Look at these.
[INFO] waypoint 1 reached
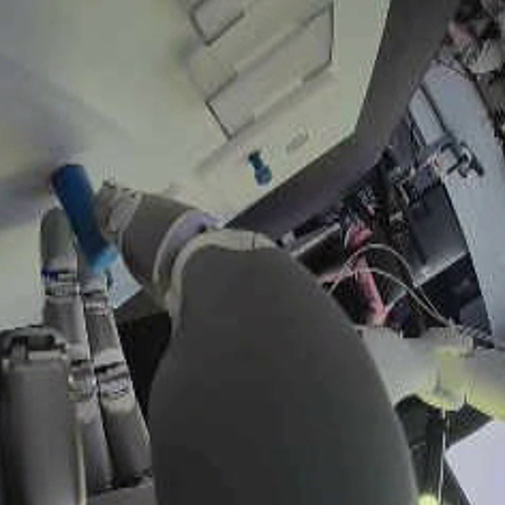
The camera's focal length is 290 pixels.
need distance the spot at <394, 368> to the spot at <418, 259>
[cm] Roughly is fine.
119 centimetres.
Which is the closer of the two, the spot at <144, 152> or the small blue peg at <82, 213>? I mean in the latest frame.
The small blue peg at <82, 213>.
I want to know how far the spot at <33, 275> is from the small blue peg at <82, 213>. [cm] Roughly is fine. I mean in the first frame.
12 centimetres.
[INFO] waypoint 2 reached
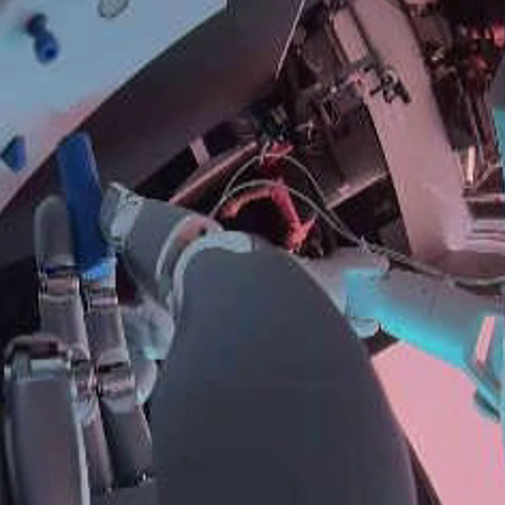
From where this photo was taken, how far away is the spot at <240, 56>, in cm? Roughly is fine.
38 centimetres.
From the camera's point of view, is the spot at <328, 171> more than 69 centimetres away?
Yes.
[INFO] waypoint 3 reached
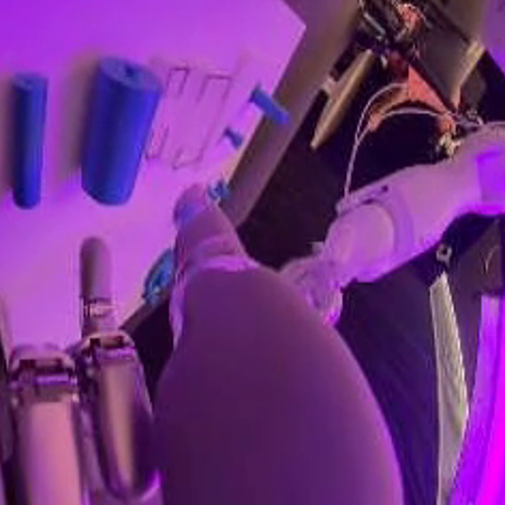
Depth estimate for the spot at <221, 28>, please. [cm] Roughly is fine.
20 centimetres.
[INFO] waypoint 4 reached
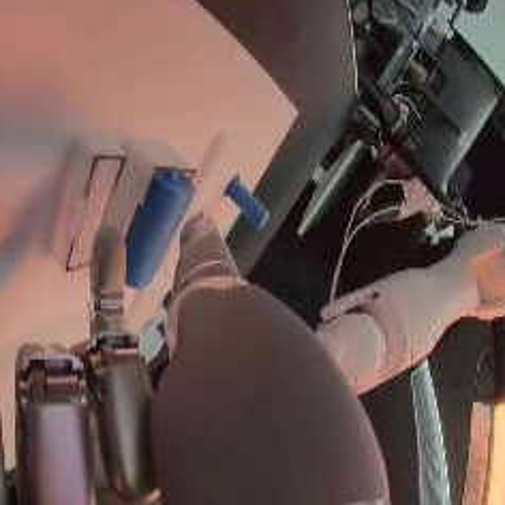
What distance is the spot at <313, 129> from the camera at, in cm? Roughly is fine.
45 centimetres.
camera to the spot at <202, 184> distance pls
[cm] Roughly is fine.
23 centimetres.
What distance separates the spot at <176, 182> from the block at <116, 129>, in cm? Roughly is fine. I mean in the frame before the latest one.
16 centimetres.
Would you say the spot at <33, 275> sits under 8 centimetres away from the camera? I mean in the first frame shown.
No.
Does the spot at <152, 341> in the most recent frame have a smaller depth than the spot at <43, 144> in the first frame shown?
No.
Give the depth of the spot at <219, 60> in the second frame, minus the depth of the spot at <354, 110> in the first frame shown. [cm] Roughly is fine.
6 centimetres.
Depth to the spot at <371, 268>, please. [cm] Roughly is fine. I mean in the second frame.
46 centimetres.
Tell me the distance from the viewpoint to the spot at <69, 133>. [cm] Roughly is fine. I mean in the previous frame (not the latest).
13 centimetres.
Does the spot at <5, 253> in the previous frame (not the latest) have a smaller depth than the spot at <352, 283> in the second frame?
Yes.
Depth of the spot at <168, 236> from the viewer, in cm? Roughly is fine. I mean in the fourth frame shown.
15 centimetres.
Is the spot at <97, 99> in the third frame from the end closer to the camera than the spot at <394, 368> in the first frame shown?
Yes.
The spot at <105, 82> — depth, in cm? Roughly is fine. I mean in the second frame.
22 centimetres.
